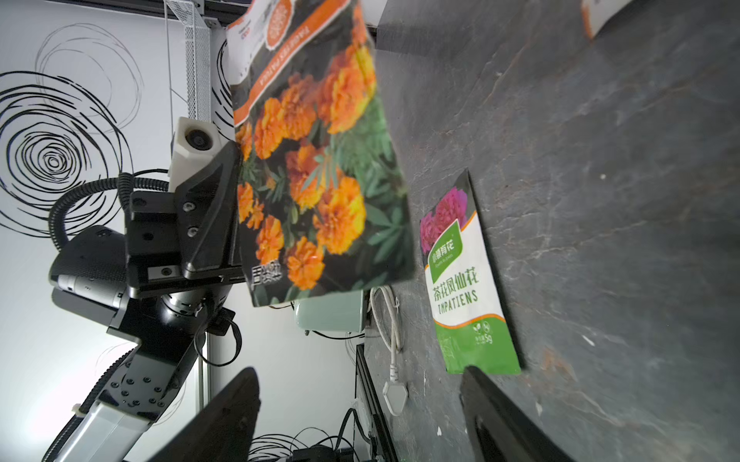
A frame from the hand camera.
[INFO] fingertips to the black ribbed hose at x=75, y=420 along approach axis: 0.081 m
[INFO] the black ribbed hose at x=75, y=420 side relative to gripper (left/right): left
